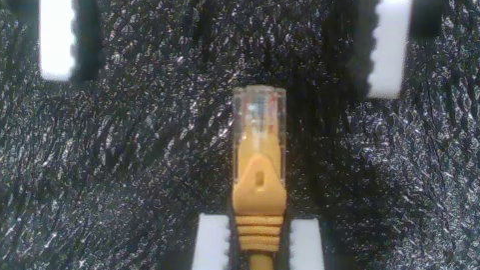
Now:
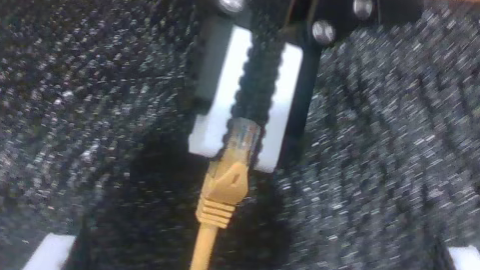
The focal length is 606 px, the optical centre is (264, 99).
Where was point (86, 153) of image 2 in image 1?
[146, 119]
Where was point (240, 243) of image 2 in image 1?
[333, 195]
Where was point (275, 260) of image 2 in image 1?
[377, 210]
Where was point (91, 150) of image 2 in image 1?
[151, 114]
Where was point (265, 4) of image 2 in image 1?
out of view
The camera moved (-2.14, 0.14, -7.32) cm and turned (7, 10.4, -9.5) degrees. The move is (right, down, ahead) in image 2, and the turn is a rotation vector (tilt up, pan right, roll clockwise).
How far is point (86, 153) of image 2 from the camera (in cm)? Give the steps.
Same point in image 1: (146, 119)
Lens distortion: small
Without the rotation = (146, 119) rotated by (-7, -10.4, 9.5) degrees = (17, 166)
Parallax in x = 17 − 86 = -69 px
Pixels from centre = 17 − 264 = -247 px
Depth = (focal length × move right − pixels from centre × move ahead) / parallax = (606 × (-2.14) − (-247) × (-7.32)) / (-69) = (-1296.84 − 1808.04) / (-69) = -3104.88 / (-69) = 45.0 cm
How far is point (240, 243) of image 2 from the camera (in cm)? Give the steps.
Same point in image 1: (333, 195)
Lens distortion: small
Without the rotation = (333, 195) rotated by (-7, -10.4, 9.5) degrees = (200, 274)
Parallax in x = 200 − 240 = -40 px
Pixels from centre = 200 − 264 = -64 px
Depth = (focal length × move right − pixels from centre × move ahead) / parallax = (606 × (-2.14) − (-64) × (-7.32)) / (-40) = (-1296.84 − 468.48) / (-40) = -1765.32 / (-40) = 44.1 cm
